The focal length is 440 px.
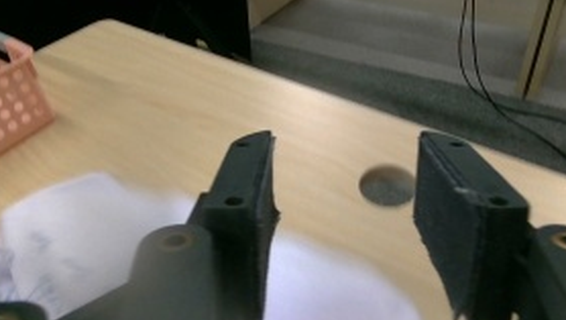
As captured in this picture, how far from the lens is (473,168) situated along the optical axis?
0.08 meters

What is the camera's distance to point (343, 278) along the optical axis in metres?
0.32

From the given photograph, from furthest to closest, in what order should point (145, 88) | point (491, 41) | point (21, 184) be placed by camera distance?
point (491, 41), point (145, 88), point (21, 184)

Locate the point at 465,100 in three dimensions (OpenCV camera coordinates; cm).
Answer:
(61.0, -19.7, 144.1)

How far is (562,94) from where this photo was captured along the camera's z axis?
55.02 inches

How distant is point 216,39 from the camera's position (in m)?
1.52

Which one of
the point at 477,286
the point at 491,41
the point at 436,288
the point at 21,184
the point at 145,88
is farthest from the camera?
the point at 491,41

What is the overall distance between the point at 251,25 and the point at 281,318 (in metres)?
1.84

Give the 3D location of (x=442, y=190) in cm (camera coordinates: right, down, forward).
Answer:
(3.1, 0.6, 8.4)

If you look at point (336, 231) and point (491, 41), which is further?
point (491, 41)

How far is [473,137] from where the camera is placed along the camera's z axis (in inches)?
51.79

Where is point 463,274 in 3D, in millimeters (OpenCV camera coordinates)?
(31, 20, 76)

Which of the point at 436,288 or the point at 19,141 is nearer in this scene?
the point at 436,288

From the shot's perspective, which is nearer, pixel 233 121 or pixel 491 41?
pixel 233 121

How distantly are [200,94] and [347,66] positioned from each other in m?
1.25

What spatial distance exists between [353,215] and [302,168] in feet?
0.23

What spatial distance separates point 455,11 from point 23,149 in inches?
50.94

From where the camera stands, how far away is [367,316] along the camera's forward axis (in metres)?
0.30

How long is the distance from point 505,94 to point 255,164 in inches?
61.44

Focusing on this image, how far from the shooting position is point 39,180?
444 millimetres

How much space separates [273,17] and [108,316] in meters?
2.12

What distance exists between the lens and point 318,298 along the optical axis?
31.2 cm

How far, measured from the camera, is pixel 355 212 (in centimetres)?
36.2
